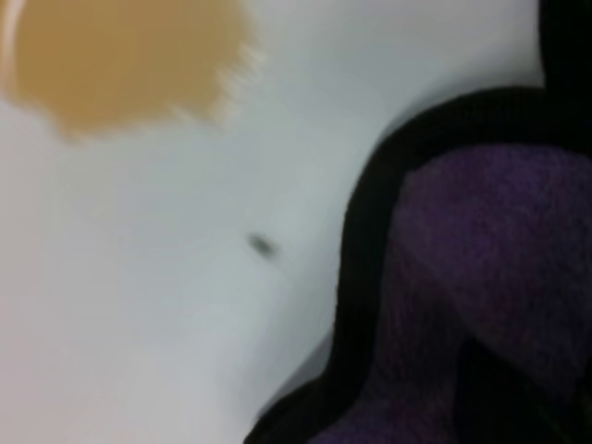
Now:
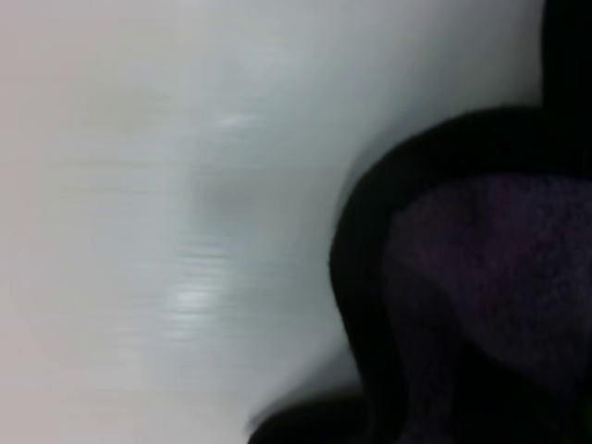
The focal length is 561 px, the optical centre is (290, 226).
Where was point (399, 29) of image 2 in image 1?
out of view
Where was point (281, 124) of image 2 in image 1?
out of view
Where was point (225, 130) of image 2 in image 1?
out of view
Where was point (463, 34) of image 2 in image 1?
out of view
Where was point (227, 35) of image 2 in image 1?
out of view
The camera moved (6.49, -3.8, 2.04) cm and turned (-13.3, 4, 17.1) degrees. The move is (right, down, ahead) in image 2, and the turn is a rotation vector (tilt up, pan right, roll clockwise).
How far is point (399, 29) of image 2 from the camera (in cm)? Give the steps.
Same point in image 1: out of view, so can't triangulate
Estimated depth ≈ 9.9 cm
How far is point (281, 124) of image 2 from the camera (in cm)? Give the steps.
Same point in image 1: out of view, so can't triangulate
Estimated depth ≈ 10.7 cm
